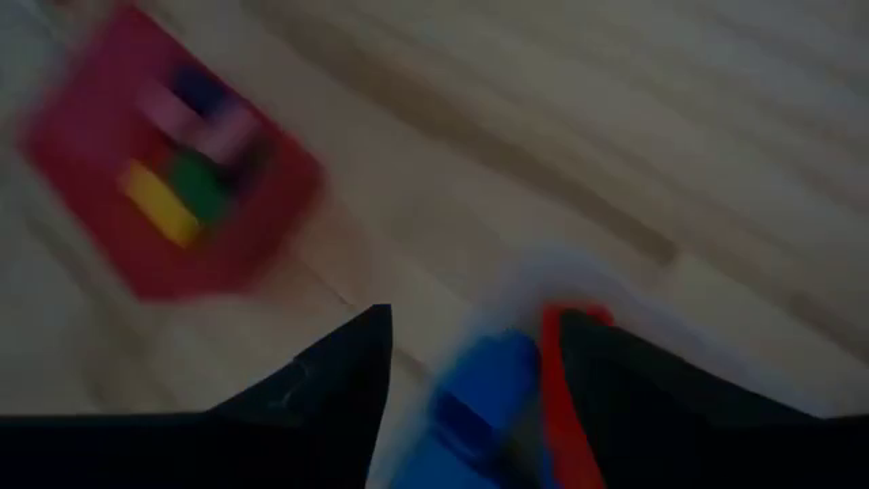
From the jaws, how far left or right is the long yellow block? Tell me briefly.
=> It's 0.23 meters to the left.
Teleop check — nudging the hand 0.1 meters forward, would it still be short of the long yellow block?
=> yes
